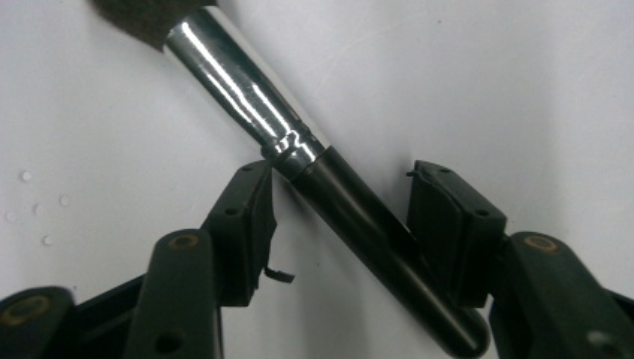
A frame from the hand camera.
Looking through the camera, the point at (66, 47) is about 10.0cm away.
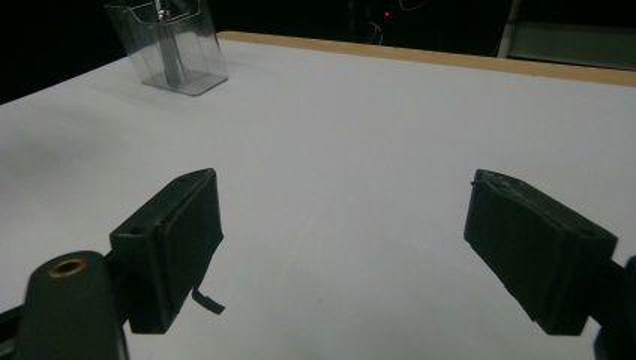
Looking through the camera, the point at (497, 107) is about 29.8cm away.
